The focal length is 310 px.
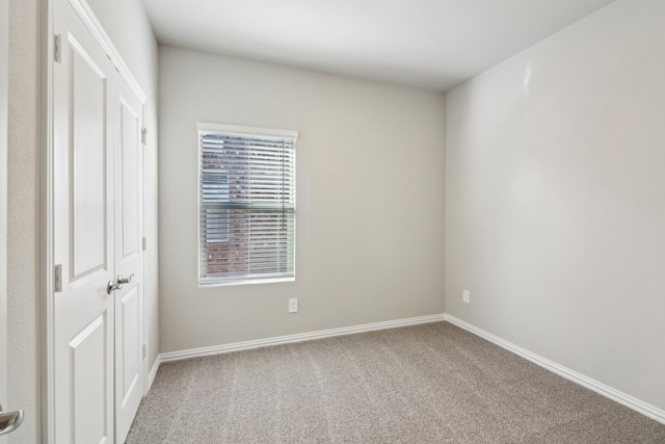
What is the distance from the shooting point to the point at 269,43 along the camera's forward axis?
2645 mm

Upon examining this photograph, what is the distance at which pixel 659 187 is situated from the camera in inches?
76.4

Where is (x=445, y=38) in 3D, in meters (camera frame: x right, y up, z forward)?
(0.94, 1.52, 2.62)

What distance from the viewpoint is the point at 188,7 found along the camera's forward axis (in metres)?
2.21

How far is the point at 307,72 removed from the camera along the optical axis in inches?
122

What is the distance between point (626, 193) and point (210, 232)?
3.15m

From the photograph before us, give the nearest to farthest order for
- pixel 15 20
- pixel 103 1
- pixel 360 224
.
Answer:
pixel 15 20, pixel 103 1, pixel 360 224

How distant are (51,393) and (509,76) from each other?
370 centimetres

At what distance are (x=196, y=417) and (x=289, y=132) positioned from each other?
236 cm

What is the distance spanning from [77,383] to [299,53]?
9.02ft

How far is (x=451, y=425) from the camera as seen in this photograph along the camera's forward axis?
1.89 m

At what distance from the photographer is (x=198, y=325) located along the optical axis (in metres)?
2.78

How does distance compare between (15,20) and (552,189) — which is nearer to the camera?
(15,20)

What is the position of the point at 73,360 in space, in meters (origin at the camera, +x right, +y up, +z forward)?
(-0.96, -0.51, 1.17)

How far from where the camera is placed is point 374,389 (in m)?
2.27

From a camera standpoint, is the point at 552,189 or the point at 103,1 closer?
the point at 103,1

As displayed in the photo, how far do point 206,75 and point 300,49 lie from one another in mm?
862

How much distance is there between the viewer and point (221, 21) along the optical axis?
7.73 feet

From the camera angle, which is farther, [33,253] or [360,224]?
[360,224]

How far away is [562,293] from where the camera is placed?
97.8 inches

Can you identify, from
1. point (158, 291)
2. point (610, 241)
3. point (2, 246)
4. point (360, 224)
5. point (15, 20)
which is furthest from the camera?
point (360, 224)

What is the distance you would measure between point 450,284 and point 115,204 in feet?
10.9

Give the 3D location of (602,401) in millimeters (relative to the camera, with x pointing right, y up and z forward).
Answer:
(1828, -1219, 2133)
